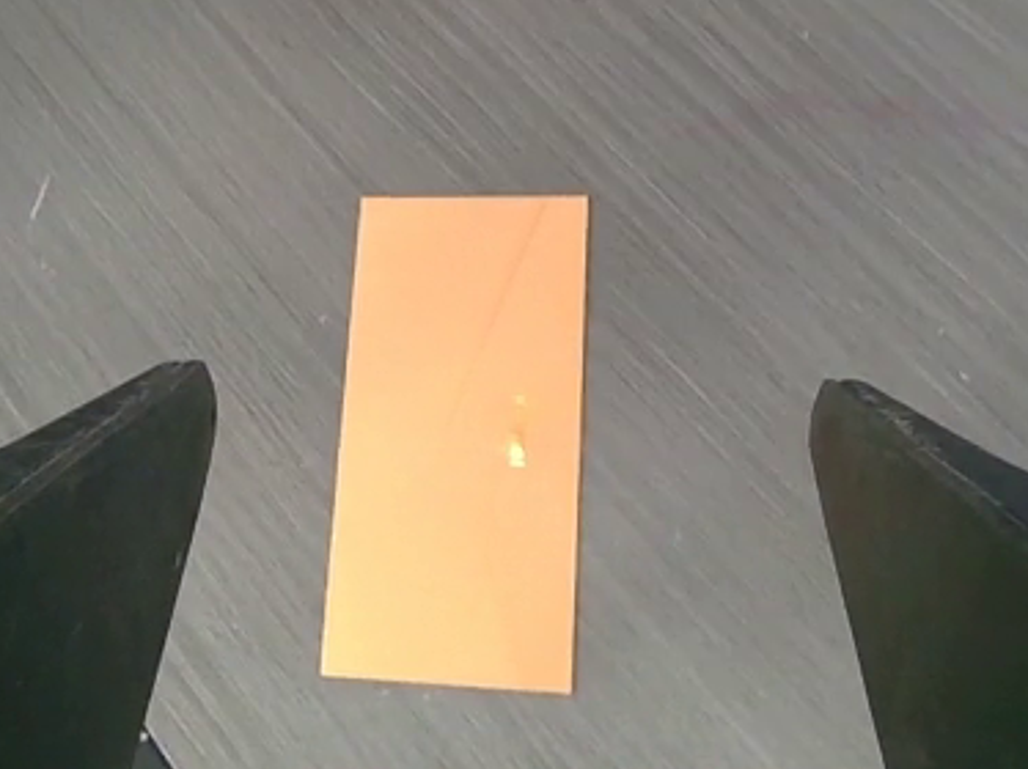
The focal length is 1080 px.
the envelope len: 0.219 m
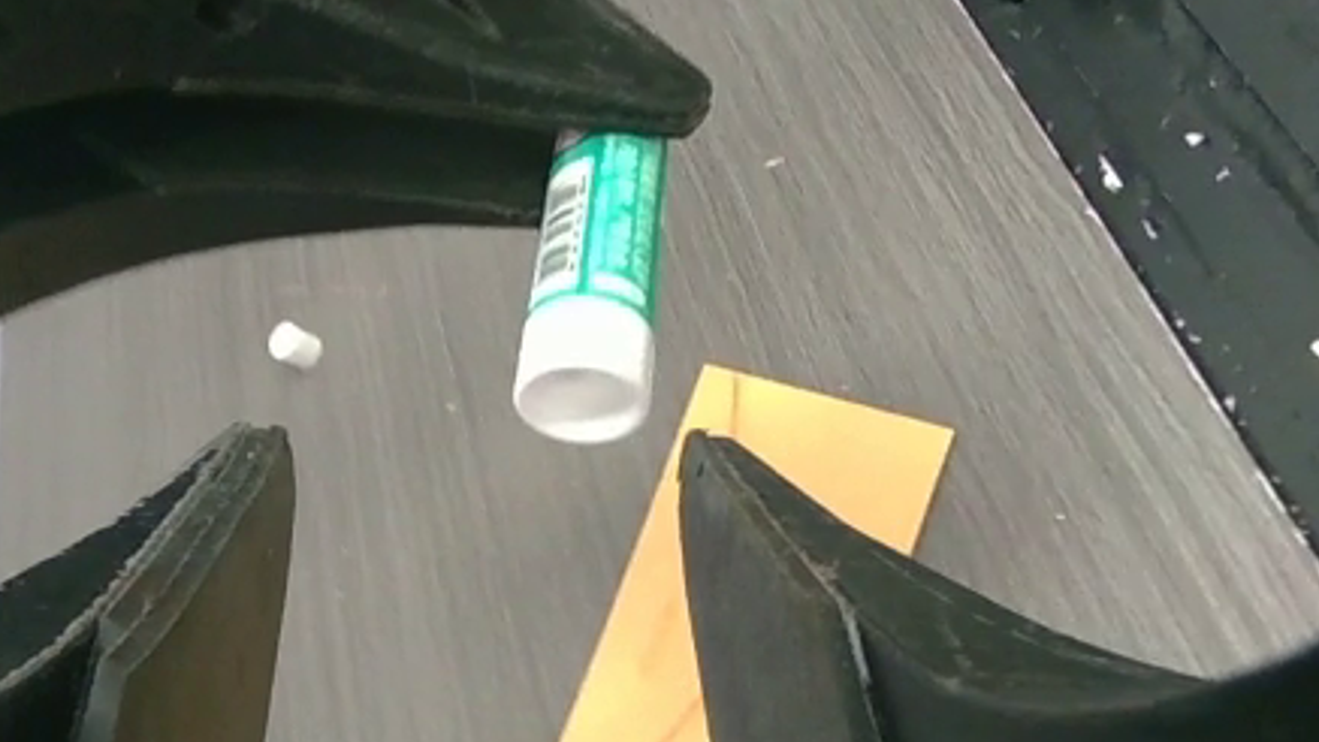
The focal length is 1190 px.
the glue stick len: 0.050 m
